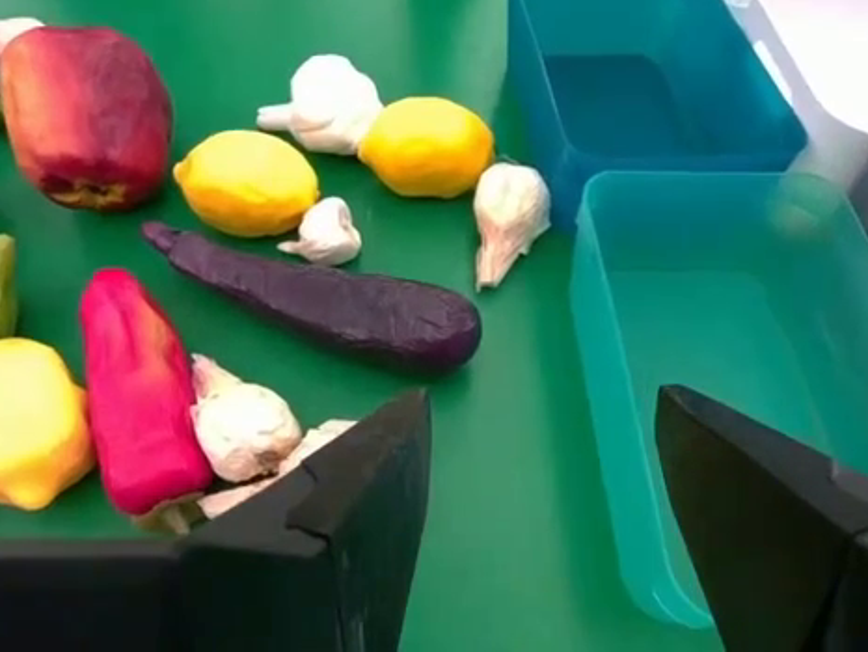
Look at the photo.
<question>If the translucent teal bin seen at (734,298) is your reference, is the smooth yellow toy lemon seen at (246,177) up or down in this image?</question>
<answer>up</answer>
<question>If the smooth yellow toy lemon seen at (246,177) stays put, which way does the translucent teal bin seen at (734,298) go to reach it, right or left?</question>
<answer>left</answer>
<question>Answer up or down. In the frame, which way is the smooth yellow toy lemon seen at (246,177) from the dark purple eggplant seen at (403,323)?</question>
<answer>up</answer>
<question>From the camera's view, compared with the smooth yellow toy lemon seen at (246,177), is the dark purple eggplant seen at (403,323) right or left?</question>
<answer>right</answer>
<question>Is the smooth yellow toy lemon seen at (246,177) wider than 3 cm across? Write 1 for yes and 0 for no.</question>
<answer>1</answer>
